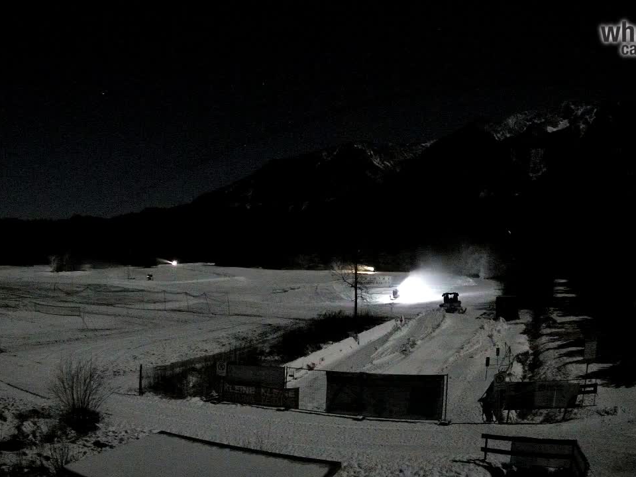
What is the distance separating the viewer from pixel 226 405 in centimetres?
1874

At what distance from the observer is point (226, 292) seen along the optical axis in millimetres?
64898

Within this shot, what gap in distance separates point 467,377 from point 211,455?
19894 mm

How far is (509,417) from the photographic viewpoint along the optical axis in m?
18.2

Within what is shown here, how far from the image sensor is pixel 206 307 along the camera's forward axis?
51830mm

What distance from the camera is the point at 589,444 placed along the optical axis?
512 inches

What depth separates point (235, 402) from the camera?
19.2 metres

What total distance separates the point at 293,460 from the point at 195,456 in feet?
5.53

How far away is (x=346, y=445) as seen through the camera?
13.5m

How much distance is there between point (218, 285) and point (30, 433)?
58.8 meters

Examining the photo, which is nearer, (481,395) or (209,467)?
(209,467)

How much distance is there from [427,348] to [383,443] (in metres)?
19.0

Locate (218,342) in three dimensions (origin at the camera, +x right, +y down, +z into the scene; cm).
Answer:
(-737, 778, 3421)

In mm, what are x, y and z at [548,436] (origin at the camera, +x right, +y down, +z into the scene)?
(6593, 5698, 13701)

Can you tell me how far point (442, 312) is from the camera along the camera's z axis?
45699 millimetres

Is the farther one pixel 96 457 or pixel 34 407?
pixel 34 407

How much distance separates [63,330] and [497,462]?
34.8 metres

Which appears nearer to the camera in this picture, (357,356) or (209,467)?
(209,467)

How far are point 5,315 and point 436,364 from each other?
36.4m

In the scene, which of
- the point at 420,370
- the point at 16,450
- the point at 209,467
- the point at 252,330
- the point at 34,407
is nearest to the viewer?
the point at 209,467

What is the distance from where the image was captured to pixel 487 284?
78.0 m

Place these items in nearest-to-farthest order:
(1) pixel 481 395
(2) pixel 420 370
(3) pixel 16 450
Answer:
(3) pixel 16 450 < (1) pixel 481 395 < (2) pixel 420 370

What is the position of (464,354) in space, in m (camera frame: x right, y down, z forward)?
(9.20, 7.35, 29.82)
